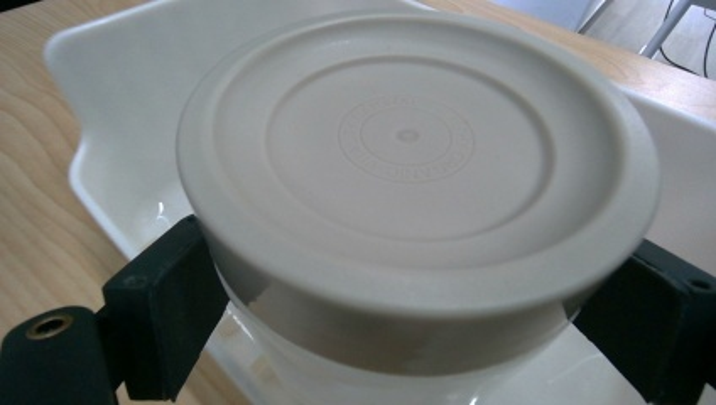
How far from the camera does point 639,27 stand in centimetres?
181.1

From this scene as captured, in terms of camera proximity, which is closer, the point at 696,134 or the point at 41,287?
the point at 696,134

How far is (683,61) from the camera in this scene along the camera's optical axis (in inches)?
62.65

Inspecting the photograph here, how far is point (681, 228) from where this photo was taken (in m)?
0.132

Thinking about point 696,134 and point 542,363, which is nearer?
point 696,134

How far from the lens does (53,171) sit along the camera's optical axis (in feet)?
0.693

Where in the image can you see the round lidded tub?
(414, 194)

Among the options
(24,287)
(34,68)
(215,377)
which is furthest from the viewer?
(34,68)

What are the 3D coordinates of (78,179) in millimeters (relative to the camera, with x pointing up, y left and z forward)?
(9, 108, 141)

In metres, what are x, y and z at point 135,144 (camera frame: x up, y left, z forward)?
(0.027, 0.103, 0.169)

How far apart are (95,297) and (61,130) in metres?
0.131

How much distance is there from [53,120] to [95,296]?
5.61 inches

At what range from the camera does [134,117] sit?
6.42 inches

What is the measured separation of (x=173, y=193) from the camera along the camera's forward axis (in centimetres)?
19.4

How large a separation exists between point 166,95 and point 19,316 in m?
0.116

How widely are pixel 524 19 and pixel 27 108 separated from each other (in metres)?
0.413

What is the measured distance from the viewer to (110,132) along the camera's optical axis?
15.7cm

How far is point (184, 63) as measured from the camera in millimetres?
170
